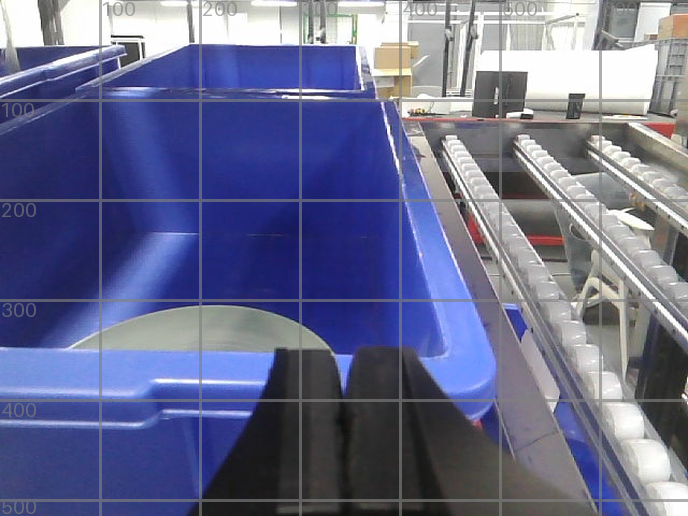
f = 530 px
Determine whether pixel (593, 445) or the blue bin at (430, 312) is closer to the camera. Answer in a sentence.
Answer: That would be the blue bin at (430, 312).
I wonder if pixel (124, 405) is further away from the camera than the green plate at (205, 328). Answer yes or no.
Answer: No.
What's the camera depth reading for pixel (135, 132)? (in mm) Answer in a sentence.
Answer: That's 601 mm.
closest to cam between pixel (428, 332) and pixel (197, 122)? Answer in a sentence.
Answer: Pretty sure it's pixel (428, 332).
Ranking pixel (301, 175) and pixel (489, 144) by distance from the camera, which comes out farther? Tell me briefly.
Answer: Farther: pixel (489, 144)
